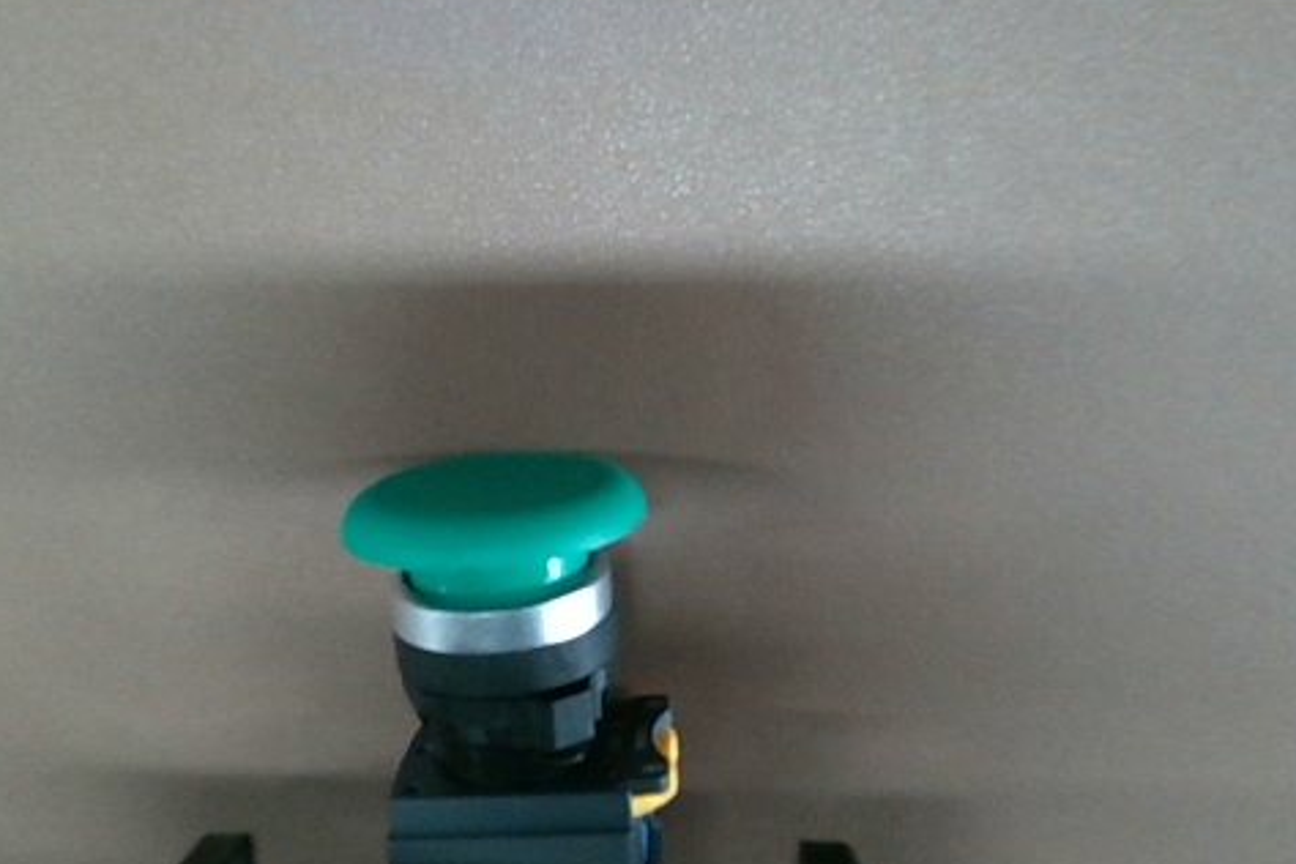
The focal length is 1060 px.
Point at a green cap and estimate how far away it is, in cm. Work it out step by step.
Position in the image: (479, 529)
Edge pixels: (343, 540), (640, 519)
Span in pixels = sqrt((640 - 343)^2 + (540 - 519)^2) = 298 px
True span: about 3.8 cm
Distance from the camera = focal length * true span / span in pixels = 1060 * 3.8 / 298 = 13.5 cm
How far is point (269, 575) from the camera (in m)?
0.162
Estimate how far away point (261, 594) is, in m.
0.162
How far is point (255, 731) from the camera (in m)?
0.167
